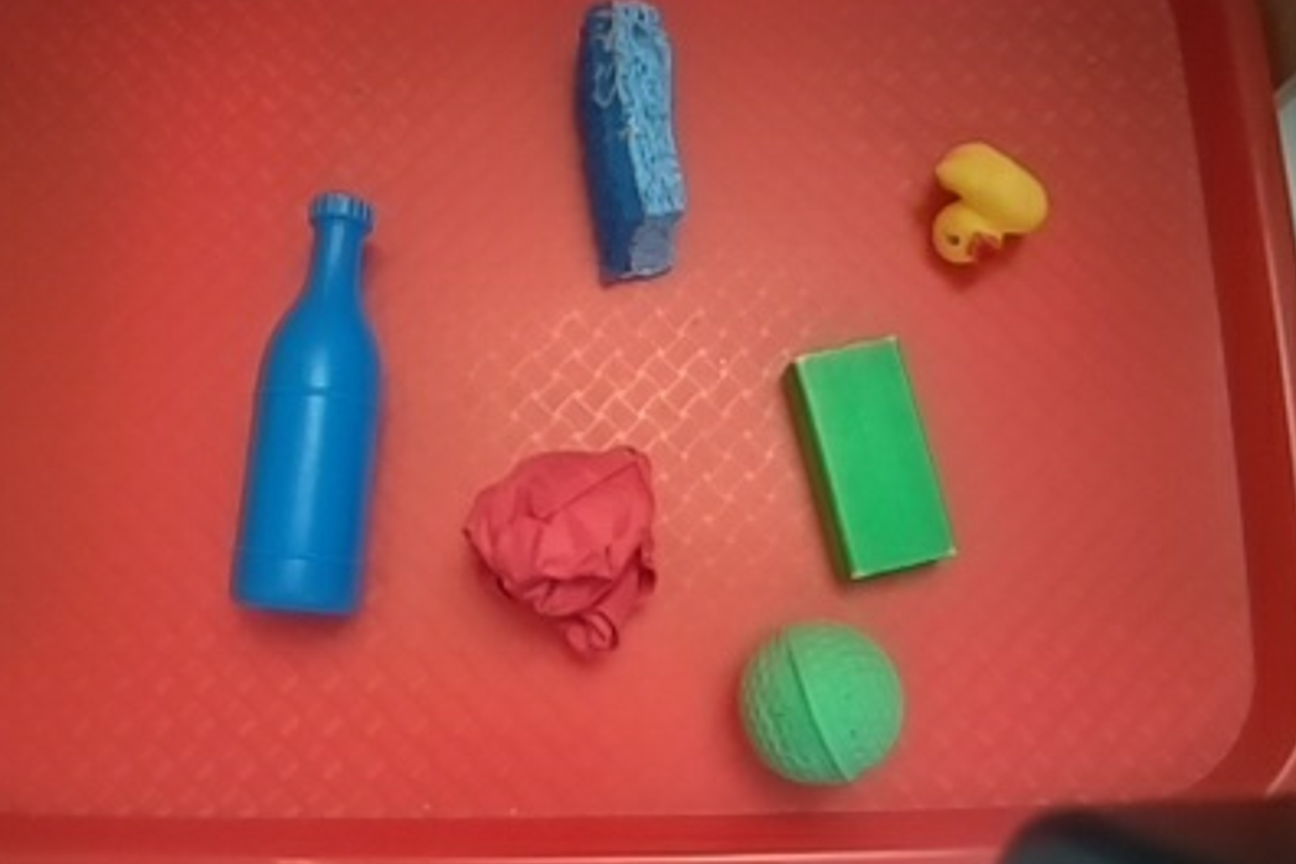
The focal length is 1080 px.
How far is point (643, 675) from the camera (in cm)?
30.2
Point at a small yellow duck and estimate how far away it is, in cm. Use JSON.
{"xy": [983, 201], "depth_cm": 30.7}
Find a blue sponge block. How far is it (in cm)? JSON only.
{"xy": [633, 135], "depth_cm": 29.1}
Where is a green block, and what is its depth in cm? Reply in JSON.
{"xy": [872, 459], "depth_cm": 29.6}
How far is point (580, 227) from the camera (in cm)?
31.4
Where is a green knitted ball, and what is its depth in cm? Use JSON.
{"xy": [826, 702], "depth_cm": 27.1}
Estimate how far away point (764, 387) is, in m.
0.313
